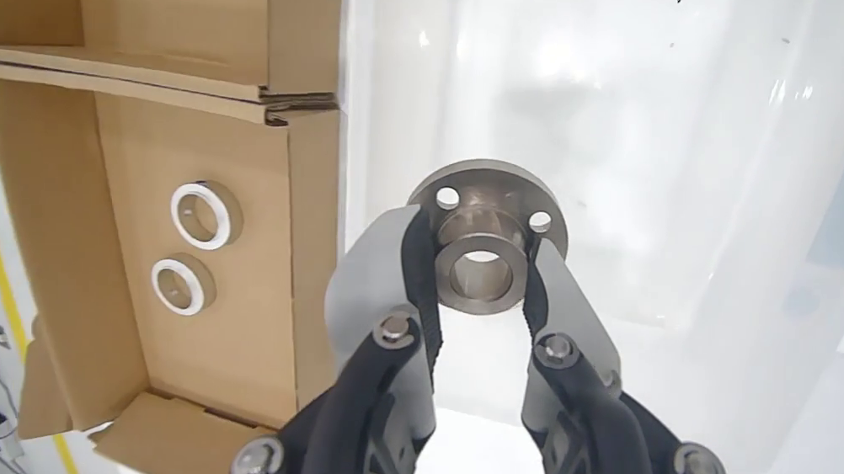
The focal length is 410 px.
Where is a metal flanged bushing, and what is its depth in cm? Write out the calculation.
Position in the image: (487, 209)
Endpoints: (470, 161), (515, 303)
Apparent span = √((515 − 470)² + (303 − 161)²) = 149 px
Actual span ≈ 4.8 cm
Depth = focal length × actual span ÷ apparent span = 410 × 4.8 ÷ 149 = 13.2 cm
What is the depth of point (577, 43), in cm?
20.9
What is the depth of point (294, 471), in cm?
7.1
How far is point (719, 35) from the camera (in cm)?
19.5
